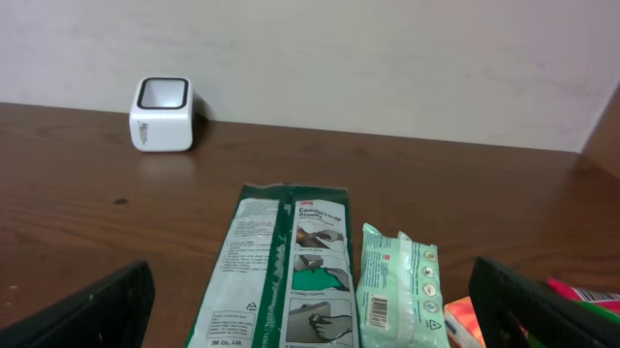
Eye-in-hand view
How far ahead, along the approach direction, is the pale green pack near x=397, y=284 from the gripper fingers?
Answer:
0.145 m.
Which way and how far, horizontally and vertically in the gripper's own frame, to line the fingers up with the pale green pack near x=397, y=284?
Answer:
Right 0.081 m and down 0.139 m.
